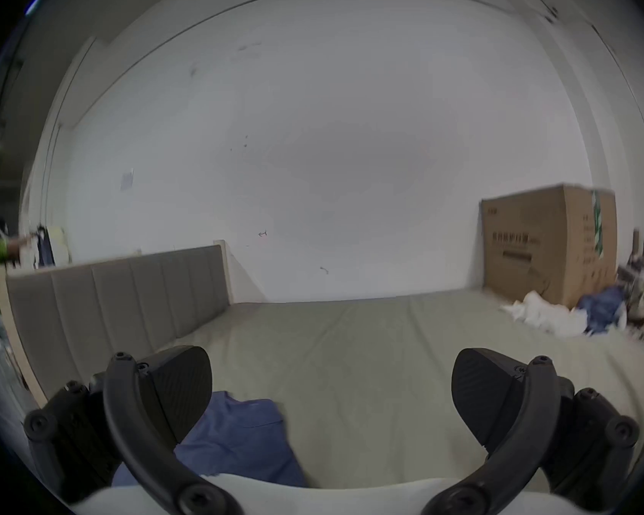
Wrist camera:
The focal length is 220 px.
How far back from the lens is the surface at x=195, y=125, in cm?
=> Approx. 118.7cm
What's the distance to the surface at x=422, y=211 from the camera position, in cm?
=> Approx. 105.6cm
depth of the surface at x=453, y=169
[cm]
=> Approx. 99.4cm
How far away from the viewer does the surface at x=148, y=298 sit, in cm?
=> Approx. 64.1cm
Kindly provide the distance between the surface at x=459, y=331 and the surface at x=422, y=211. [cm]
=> Approx. 67.6cm
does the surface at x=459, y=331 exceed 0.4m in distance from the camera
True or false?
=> True
